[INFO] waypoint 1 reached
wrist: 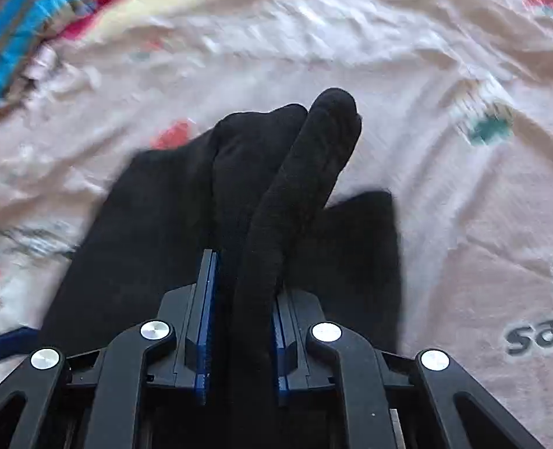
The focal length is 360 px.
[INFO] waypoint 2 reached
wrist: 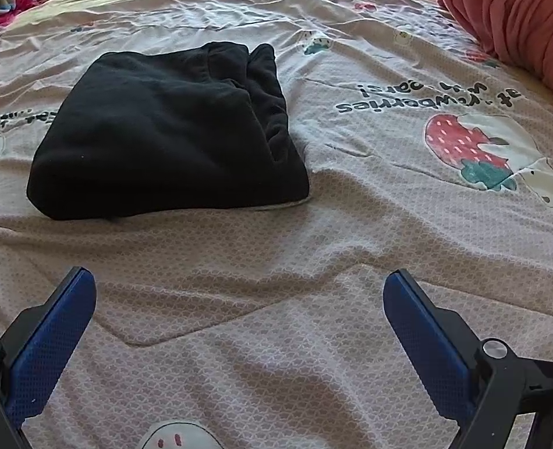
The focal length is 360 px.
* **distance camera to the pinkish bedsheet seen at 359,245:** 21.2 cm
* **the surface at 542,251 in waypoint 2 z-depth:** 20.3 cm
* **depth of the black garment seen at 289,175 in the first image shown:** 11.5 cm
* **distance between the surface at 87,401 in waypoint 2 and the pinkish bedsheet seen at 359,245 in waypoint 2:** 17.5 cm
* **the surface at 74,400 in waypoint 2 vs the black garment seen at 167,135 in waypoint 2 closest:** The surface at 74,400 in waypoint 2
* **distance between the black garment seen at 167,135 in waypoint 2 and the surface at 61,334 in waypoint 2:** 16.9 cm
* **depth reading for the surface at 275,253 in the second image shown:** 21.4 cm
